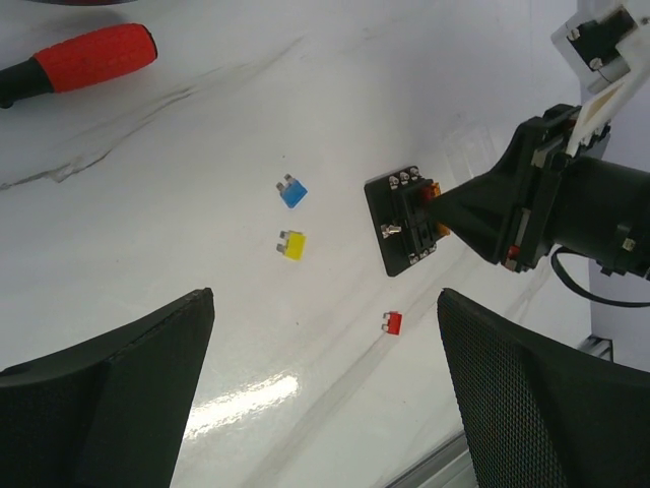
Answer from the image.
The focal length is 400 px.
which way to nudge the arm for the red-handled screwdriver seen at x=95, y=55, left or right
left

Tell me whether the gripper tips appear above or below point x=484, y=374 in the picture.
above

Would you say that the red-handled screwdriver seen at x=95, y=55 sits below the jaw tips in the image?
no

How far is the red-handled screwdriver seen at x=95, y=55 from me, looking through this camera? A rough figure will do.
approximately 195 mm

